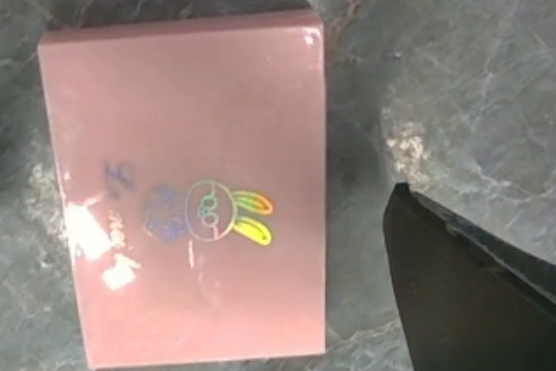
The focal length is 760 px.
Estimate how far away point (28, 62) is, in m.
0.147
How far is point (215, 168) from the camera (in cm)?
14.4
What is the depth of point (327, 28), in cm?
14.5
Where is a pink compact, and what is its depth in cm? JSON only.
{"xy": [184, 98], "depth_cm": 13.8}
